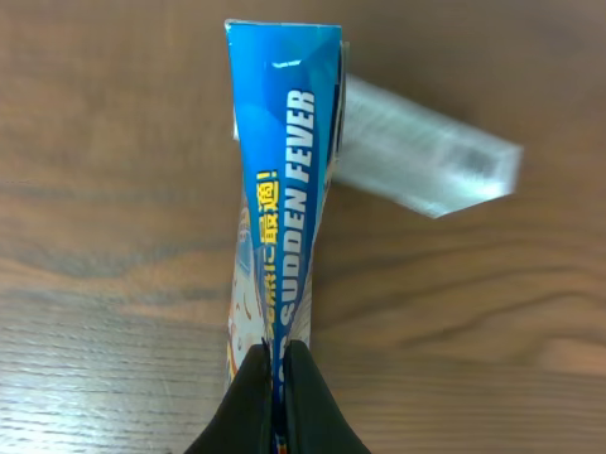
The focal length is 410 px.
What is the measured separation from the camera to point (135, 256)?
195 mm

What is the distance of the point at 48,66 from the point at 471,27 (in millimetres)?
236

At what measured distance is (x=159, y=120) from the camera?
204 mm

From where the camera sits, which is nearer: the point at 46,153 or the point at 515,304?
the point at 46,153

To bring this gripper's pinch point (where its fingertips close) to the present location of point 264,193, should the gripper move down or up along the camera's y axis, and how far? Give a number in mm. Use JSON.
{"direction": "up", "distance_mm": 41}

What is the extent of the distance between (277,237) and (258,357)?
0.025 metres

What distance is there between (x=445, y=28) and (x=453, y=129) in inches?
3.86

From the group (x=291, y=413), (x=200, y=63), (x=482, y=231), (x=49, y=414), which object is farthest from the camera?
(x=482, y=231)

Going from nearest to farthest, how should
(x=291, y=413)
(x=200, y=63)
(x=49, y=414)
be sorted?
(x=291, y=413) < (x=49, y=414) < (x=200, y=63)

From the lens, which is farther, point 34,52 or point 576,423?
point 576,423

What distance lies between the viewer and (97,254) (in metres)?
0.191

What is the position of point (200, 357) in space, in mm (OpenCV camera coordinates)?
(-50, 64, 197)

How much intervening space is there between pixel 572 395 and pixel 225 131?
9.50 inches

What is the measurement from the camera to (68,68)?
0.644 feet

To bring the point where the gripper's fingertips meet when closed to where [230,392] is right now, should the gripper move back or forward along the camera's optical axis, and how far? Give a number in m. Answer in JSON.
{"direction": "back", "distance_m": 0.026}

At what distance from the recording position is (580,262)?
0.248m

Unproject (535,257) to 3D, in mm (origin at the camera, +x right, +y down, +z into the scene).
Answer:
(133, 18, 242)

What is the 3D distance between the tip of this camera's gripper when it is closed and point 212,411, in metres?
0.121

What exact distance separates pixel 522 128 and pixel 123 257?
235 millimetres

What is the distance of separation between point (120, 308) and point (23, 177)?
79mm

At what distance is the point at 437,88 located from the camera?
0.239 metres

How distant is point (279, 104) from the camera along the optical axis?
8.4 centimetres

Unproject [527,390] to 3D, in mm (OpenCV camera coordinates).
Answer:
(123, 90, 232)

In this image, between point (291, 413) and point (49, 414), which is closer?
point (291, 413)

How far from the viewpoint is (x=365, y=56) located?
9.10 inches

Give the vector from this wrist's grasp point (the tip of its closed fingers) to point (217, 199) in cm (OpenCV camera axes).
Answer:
(-3.7, -4.8, 11.1)

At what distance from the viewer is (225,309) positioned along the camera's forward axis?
202 millimetres
